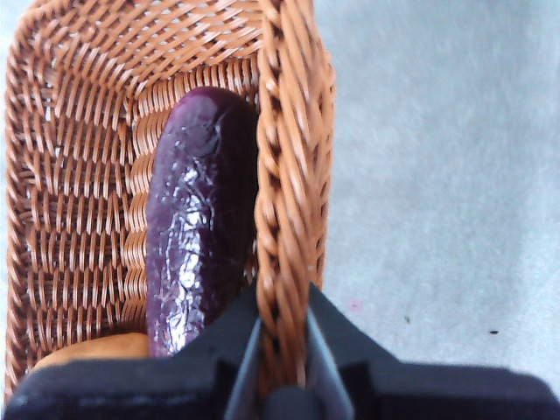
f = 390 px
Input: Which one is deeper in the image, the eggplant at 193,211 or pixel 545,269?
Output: Of pixel 545,269 and the eggplant at 193,211, the one farther from the camera is pixel 545,269.
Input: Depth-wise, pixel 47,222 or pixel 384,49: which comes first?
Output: From the camera's viewpoint, the closer of pixel 47,222 and pixel 384,49 is pixel 47,222.
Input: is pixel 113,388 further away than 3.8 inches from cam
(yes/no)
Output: no
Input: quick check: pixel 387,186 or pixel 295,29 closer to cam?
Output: Of pixel 295,29 and pixel 387,186, the one nearer the lens is pixel 295,29.
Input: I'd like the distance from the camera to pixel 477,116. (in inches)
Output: The z-distance from the camera to pixel 477,116 is 10.9 inches.
